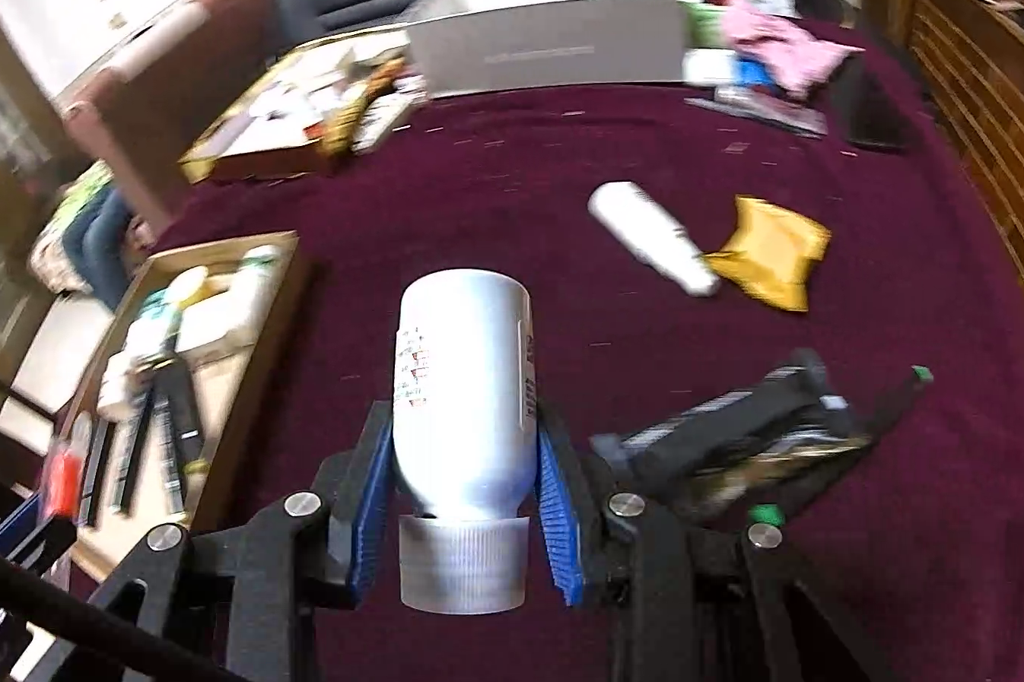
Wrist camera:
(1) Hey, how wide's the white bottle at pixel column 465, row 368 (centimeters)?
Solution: I'd put it at 3.1 cm.
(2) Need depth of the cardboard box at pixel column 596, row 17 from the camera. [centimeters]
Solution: The depth is 35.9 cm.
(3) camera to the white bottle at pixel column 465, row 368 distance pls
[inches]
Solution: It's about 4.0 in away.
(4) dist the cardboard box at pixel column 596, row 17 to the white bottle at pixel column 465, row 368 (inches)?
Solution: The distance is about 15.6 in.
